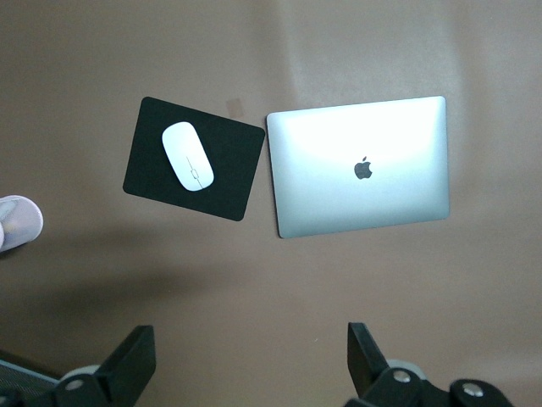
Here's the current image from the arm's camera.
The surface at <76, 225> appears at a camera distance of 54.8 centimeters.
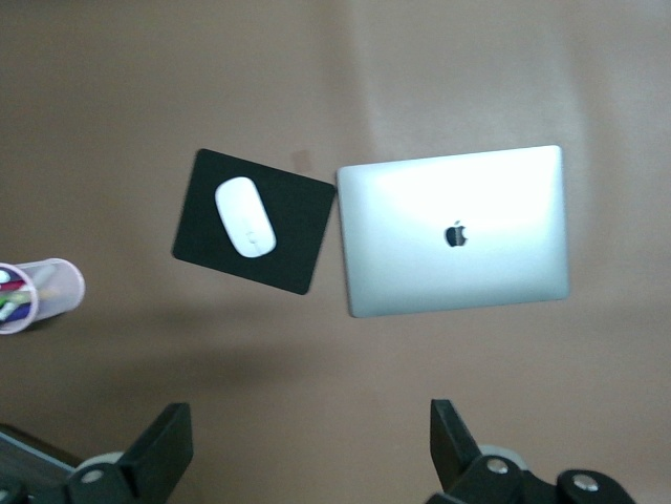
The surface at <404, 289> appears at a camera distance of 56.7 centimeters.
